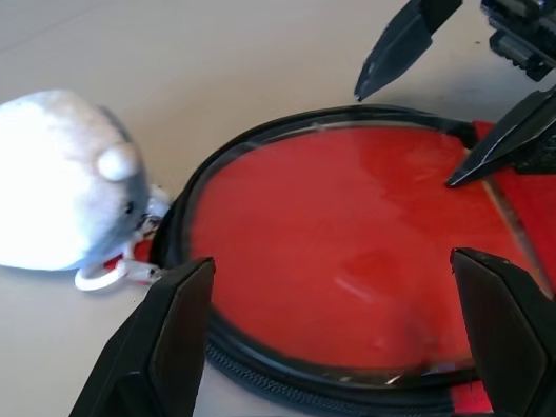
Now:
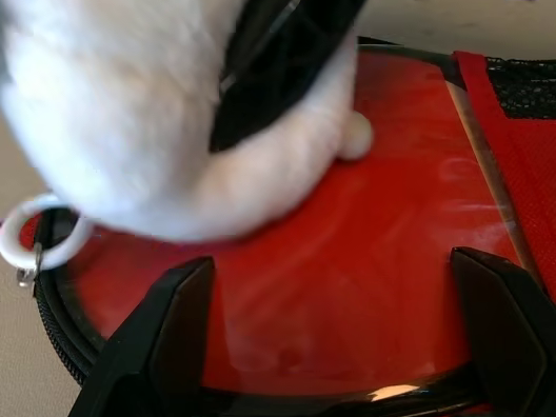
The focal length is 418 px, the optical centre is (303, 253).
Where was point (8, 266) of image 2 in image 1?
hidden
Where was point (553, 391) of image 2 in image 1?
on the gripper
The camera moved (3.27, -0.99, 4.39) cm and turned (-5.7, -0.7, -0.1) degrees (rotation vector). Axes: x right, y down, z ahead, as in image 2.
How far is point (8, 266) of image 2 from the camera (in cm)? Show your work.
Match in image 1: hidden, so can't triangulate
Depth by eye ≈ 13.6 cm
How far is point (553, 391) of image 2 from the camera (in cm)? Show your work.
Match in image 1: it moves with the camera, so can't triangulate
Depth by eye ≈ 7.6 cm
